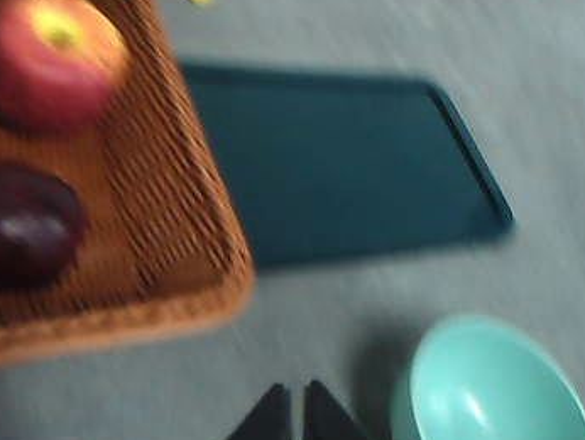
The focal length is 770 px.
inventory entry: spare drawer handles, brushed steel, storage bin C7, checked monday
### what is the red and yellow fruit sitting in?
it's sitting in an orange-brown woven basket.

### Range to the spot at 218,285, in inches? Just the number.
14.2

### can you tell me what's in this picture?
a slightly blurry view of a woven basket with a red and yellow apple and a dark purplish fruit, a dark teal tray, and a mint green bowl-like container on a grey surface, with the dark gripper tips at the bottom.

### From this vantage point, how far off is the apple at 51,61, in inches? Just the number.
14.6

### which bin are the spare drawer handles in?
bin C7

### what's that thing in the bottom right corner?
it's a mint green rounded container that looks like a bowl.

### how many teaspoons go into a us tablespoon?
there are three teaspoons in one us tablespoon.

### Depth-wise, which is further back, the spot at 448,51 or the spot at 543,251?
spot at 448,51

